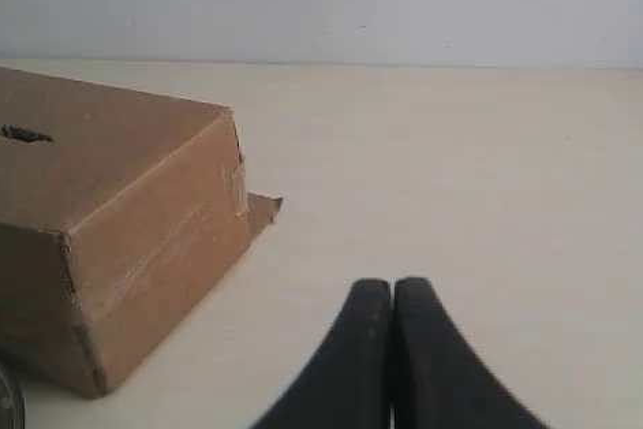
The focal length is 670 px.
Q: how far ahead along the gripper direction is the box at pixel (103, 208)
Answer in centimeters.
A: Around 17.8 cm to go.
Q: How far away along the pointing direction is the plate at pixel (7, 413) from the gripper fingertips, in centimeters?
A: 15.7 cm or so.
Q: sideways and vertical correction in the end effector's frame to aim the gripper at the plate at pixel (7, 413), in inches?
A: To line the gripper up with the plate at pixel (7, 413) in its own frame, it should move 7.0 in to the left and 6.2 in down.
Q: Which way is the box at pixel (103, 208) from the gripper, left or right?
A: I'd say left.
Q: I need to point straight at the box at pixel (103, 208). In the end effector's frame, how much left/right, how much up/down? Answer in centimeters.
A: Aligning the claw with the box at pixel (103, 208) in the gripper's own frame takes 12.8 cm to the left and 6.2 cm down.
